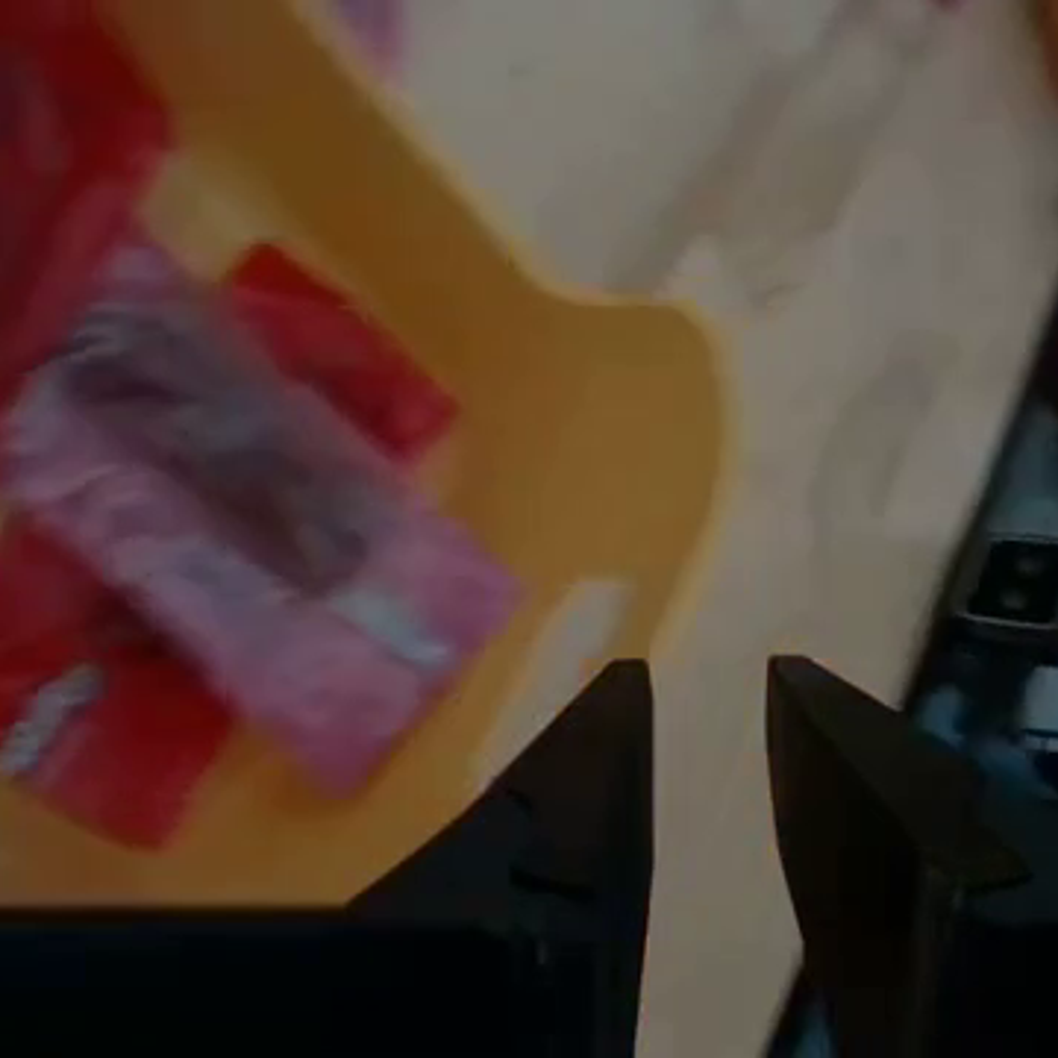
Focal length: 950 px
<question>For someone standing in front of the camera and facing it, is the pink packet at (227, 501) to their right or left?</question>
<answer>right</answer>
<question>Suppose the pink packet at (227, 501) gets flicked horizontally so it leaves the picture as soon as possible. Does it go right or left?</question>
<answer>left</answer>
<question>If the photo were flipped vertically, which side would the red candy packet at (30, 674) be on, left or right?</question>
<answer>left</answer>
